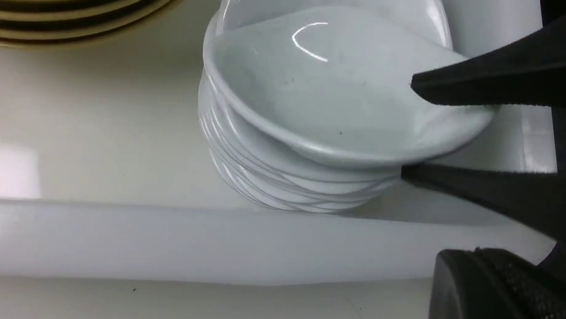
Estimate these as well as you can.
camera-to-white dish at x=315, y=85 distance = 10.7 inches
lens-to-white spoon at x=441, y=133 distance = not found
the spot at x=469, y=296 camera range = 3.8 inches
